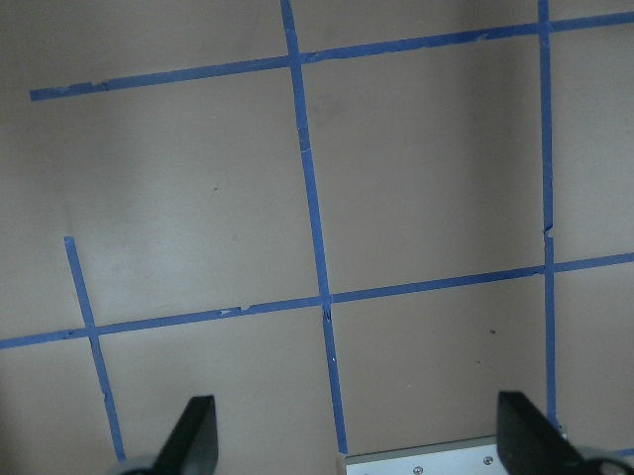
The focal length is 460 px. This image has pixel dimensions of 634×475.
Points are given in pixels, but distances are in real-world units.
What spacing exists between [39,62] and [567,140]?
51.0 centimetres

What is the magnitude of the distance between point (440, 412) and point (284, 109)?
0.369 m

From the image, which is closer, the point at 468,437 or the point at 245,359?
the point at 245,359

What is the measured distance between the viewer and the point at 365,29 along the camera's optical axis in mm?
427

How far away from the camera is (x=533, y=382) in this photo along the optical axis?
1.686ft

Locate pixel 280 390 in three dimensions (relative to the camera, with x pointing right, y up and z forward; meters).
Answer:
(-0.042, -0.167, 0.504)

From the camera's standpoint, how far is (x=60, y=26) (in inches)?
16.42

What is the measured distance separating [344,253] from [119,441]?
0.327 m

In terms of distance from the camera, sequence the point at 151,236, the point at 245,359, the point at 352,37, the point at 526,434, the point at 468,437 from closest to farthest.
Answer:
the point at 526,434 → the point at 352,37 → the point at 151,236 → the point at 245,359 → the point at 468,437

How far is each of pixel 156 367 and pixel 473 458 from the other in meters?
0.367

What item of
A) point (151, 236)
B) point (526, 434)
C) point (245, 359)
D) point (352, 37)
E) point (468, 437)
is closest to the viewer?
point (526, 434)

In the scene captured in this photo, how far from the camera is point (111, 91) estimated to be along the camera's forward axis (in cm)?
43.1

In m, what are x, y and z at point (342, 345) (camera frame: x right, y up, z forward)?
(0.025, -0.116, 0.495)

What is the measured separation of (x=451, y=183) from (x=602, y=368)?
278mm

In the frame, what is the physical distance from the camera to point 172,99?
17.10 inches

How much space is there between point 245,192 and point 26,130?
0.214 meters

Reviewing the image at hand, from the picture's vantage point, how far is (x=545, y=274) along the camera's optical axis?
48.7cm

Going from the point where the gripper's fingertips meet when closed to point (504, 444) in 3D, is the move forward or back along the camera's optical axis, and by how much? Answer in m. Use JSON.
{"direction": "back", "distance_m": 0.021}

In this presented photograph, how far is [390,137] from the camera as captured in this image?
449 millimetres

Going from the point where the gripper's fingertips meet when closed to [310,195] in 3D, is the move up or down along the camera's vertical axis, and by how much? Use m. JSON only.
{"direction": "up", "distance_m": 0.100}

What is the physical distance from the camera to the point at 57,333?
479 millimetres

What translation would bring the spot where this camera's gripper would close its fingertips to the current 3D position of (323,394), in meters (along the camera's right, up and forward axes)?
(-0.007, -0.115, 0.346)

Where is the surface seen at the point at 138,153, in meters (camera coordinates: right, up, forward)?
(-0.174, 0.081, 0.444)

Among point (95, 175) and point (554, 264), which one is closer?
point (95, 175)

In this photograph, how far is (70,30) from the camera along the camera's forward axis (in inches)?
16.46

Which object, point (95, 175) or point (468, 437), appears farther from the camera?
point (468, 437)

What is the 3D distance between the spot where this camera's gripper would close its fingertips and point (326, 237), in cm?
31.4
